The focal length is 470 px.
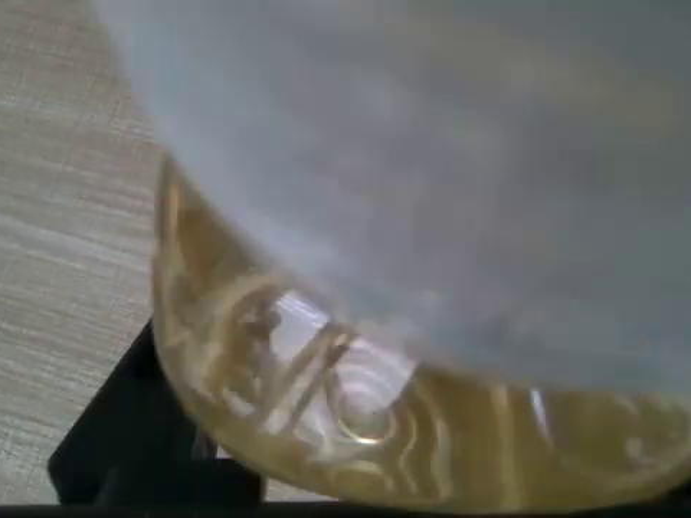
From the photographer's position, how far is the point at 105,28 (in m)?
0.187

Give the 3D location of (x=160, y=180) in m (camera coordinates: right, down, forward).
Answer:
(-0.066, -0.028, 0.165)

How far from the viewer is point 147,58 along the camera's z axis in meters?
0.181

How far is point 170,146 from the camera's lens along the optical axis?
0.552 ft

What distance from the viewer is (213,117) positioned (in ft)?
0.570

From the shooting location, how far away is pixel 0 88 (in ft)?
0.568

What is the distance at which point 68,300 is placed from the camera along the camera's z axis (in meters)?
0.147

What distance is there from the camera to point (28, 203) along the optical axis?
0.158 meters

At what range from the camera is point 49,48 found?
18.1cm

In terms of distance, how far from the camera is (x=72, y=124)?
0.557 feet
